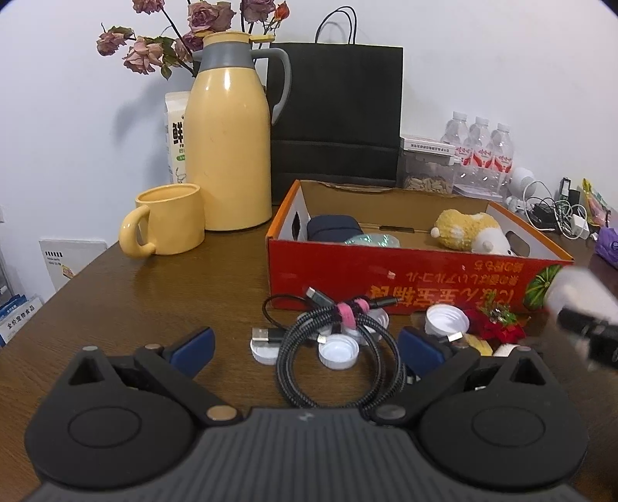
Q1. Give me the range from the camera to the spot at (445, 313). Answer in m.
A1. around 0.228 metres

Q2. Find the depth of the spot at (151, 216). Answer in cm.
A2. around 32.3 centimetres

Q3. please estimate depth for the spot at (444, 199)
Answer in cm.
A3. around 41.9 centimetres

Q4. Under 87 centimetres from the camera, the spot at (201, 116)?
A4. yes

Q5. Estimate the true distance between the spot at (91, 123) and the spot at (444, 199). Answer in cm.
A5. around 90.1 centimetres

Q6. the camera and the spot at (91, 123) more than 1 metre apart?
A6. no

